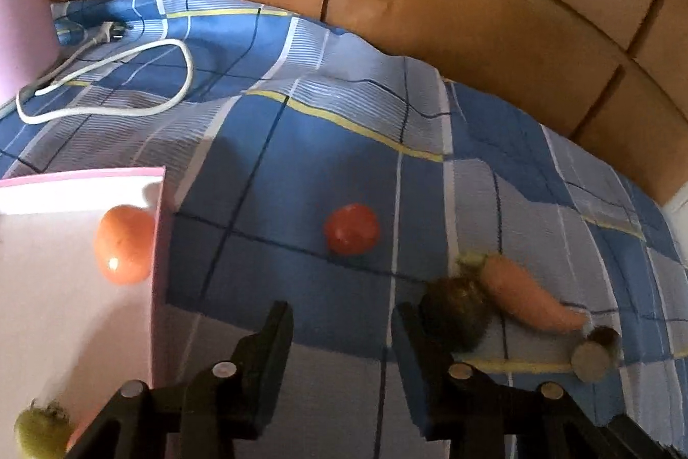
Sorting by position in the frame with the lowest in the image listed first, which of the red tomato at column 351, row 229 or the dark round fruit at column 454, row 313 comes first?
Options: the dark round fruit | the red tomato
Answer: the dark round fruit
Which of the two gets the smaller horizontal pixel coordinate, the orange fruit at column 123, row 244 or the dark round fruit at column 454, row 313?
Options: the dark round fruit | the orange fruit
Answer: the orange fruit
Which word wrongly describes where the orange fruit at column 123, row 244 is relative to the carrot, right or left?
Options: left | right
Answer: right
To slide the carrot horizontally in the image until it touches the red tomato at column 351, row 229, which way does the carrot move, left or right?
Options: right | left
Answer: left
